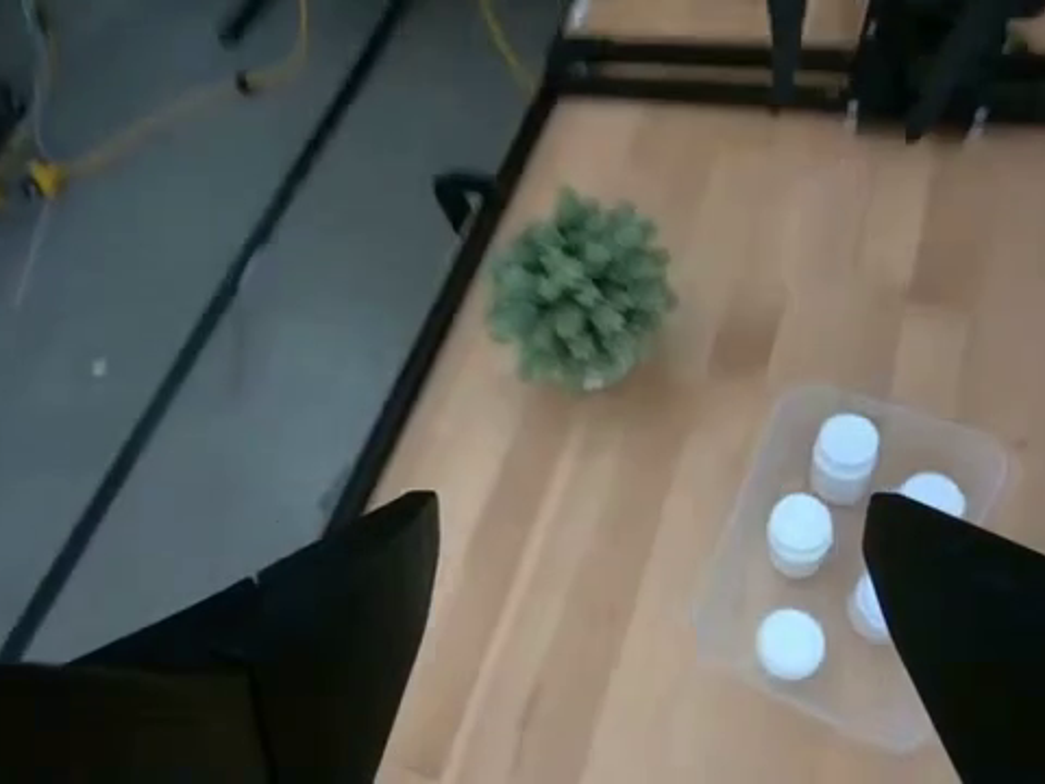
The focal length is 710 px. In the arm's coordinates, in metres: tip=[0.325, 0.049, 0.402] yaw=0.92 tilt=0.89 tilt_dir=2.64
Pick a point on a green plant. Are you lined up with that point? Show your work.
Green plant: at (584, 297)
Going straight down, the gripper lands at: (697, 742)
Error right in the image ~ -0.050 m
Error up in the image ~ 0.274 m
Image right, in the arm's axes = (cos(yaw), sin(yaw)) = (cos(0.92), sin(0.92)) = (0.606, 0.796)
Image up, in the arm's axes = (-sin(yaw), cos(yaw)) = (-0.796, 0.606)
Move = error right * image right + error up * image up = -0.050 * (0.606, 0.796) + 0.274 * (-0.796, 0.606) = (-0.248, 0.126) m
New position = tip + move = (0.325, 0.049) + (-0.248, 0.126) = (0.077, 0.175) m
Distance to move = sqrt((-0.248)**2 + 0.126**2) = 0.278 m
Lined up (within 0.02 m)? 0.278 >= 0.02, so no
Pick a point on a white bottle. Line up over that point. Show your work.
White bottle: at (845, 445)
Going straight down, the gripper lands at: (697, 742)
Error right in the image ~ 0.112 m
Error up in the image ~ 0.167 m
Image right, in the arm's axes = (cos(yaw), sin(yaw)) = (cos(0.92), sin(0.92)) = (0.606, 0.796)
Image up, in the arm's axes = (-sin(yaw), cos(yaw)) = (-0.796, 0.606)
Move = error right * image right + error up * image up = 0.112 * (0.606, 0.796) + 0.167 * (-0.796, 0.606) = (-0.065, 0.190) m
New position = tip + move = (0.325, 0.049) + (-0.065, 0.190) = (0.260, 0.239) m
Distance to move = sqrt((-0.065)**2 + 0.190**2) = 0.201 m
Lined up before moving (within 0.02 m)? 0.201 >= 0.02, so no
